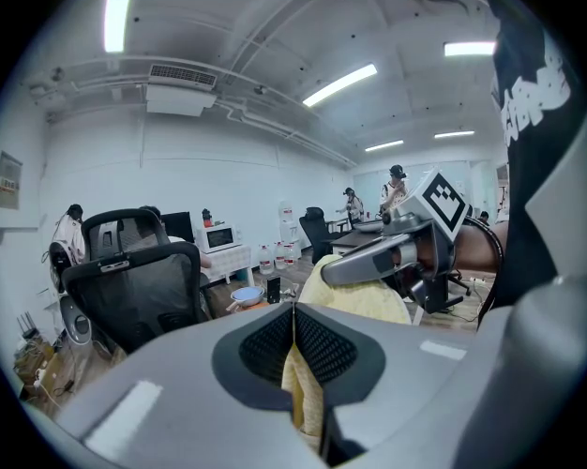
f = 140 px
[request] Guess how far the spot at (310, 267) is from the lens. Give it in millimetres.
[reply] 2606 mm
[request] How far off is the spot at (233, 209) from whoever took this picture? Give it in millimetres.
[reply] 2419 mm
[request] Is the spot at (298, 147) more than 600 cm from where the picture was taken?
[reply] no
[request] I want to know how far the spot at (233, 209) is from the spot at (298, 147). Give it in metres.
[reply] 2.556 m
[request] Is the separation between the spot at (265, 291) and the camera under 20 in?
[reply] no
